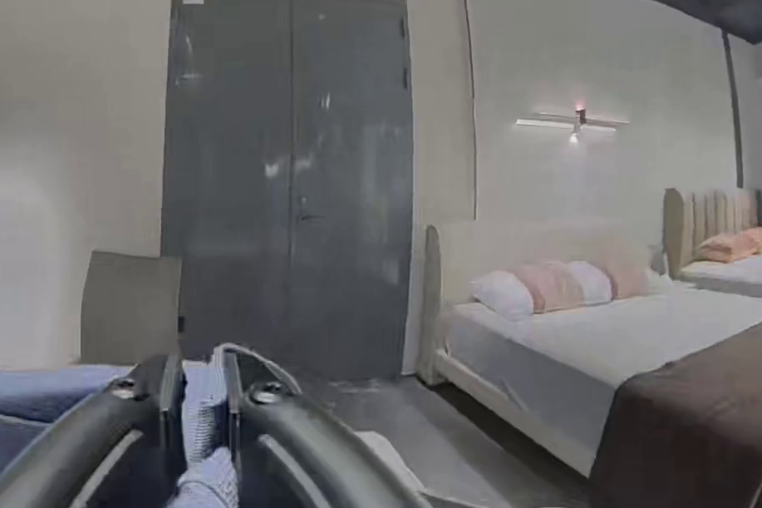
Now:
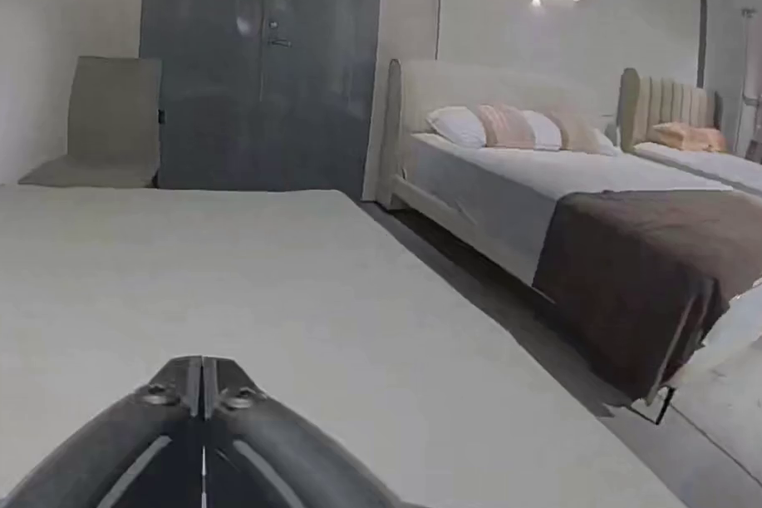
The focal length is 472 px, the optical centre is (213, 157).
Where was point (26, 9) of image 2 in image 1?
[42, 183]
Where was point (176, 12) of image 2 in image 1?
[199, 189]
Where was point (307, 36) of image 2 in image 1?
[338, 208]
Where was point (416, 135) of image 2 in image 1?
[459, 309]
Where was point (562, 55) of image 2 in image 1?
[604, 190]
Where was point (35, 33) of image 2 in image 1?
[51, 209]
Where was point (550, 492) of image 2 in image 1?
out of view
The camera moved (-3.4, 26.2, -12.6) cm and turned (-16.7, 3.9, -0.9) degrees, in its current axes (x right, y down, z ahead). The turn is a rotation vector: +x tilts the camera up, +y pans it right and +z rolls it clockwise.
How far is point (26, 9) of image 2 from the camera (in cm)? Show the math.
Same point in image 1: (42, 183)
Lens distortion: too large to triangulate
Depth by eye ≈ 250.7 cm
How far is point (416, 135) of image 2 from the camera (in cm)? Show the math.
Same point in image 1: (459, 309)
Lens distortion: too large to triangulate
Depth by eye ≈ 260.3 cm
